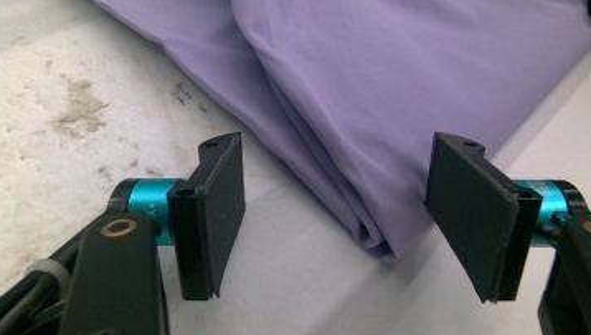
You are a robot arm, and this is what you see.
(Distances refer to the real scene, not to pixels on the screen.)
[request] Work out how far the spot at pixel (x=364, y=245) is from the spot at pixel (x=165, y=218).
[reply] 2.2 inches
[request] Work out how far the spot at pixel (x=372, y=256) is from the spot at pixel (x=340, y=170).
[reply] 1.1 inches
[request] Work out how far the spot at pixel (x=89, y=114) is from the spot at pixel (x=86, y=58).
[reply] 1.0 inches
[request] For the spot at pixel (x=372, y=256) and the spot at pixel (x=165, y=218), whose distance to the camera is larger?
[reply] The spot at pixel (x=372, y=256), by depth.
